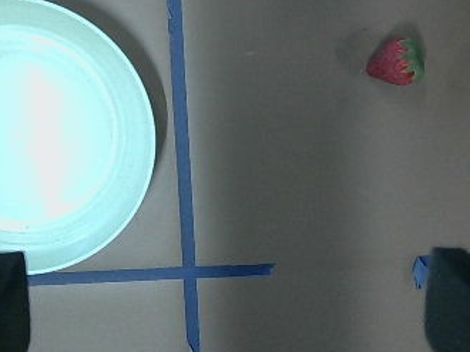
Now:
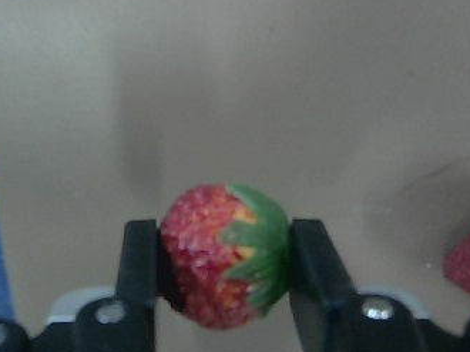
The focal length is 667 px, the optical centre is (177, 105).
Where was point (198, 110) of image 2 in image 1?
[269, 2]
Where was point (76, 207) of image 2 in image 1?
[217, 43]
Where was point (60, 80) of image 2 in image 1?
out of view
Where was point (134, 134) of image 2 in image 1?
[243, 12]
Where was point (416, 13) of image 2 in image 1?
out of view
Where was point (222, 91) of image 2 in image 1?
out of view
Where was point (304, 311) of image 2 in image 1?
on the gripper
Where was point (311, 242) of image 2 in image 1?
on the gripper
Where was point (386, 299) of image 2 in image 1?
on the gripper
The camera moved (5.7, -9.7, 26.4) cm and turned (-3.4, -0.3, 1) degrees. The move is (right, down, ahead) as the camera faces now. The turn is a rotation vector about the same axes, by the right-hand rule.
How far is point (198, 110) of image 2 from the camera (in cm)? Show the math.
Match in image 1: (269, 2)
Lens distortion: small
With the camera's turn undone = (269, 2) rotated by (3.4, 0.3, -1) degrees = (271, -41)
Parallax in y = -41 − 110 = -151 px
Pixels from centre = -41 − 105 = -146 px
Depth = (focal length × move down − pixels from centre × move ahead) ÷ parallax = (667 × (-9.7) − (-146) × 26.4) ÷ (-151) = (-6469.9 − (-3854.4)) ÷ (-151) = -2615.5 ÷ (-151) = 17.3 cm
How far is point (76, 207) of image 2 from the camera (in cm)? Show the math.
Match in image 1: (217, 43)
Lens distortion: small
With the camera's turn undone = (217, 43) rotated by (3.4, 0.3, -1) degrees = (219, 2)
Parallax in y = 2 − 207 = -205 px
Pixels from centre = 2 − 105 = -103 px
Depth = (focal length × move down − pixels from centre × move ahead) ÷ parallax = (667 × (-9.7) − (-103) × 26.4) ÷ (-205) = (-6469.9 − (-2719.2)) ÷ (-205) = -3750.7 ÷ (-205) = 18.3 cm
